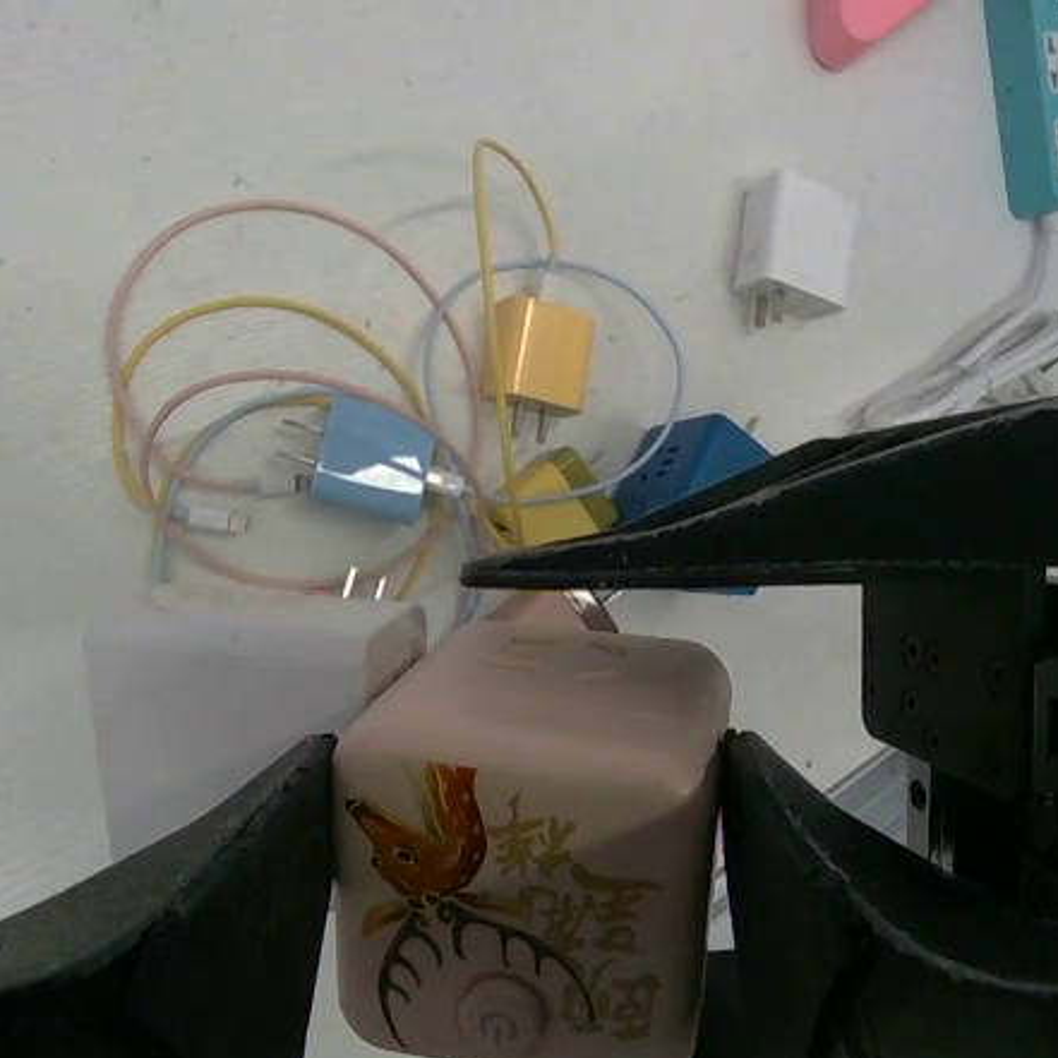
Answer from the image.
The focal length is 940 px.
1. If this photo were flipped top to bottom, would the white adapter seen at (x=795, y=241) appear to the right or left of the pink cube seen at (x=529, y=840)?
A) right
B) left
A) right
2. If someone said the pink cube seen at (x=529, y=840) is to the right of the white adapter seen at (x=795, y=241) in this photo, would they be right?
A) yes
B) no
B) no
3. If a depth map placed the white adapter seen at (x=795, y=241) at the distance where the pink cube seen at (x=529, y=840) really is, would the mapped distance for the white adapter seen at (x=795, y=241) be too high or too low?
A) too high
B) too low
B) too low
